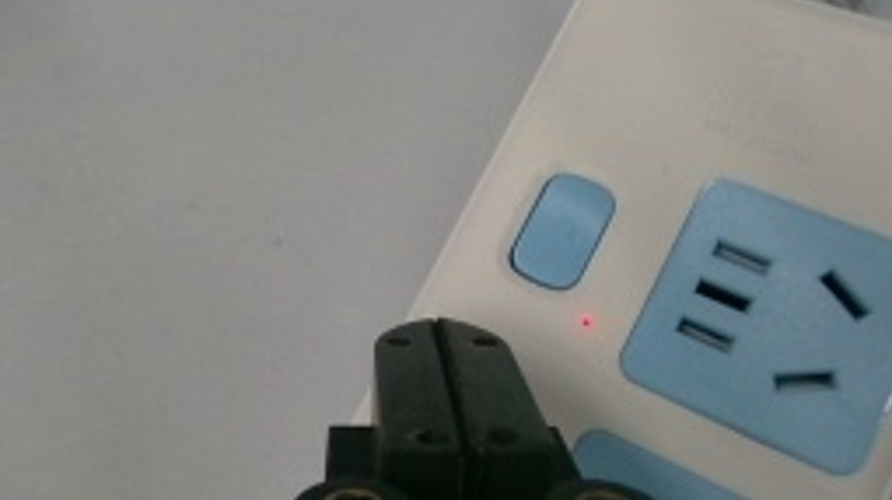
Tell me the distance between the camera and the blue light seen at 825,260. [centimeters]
I don't see the blue light anywhere in the frame.
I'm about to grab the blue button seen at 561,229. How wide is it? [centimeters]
roughly 1.2 cm
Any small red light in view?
Yes
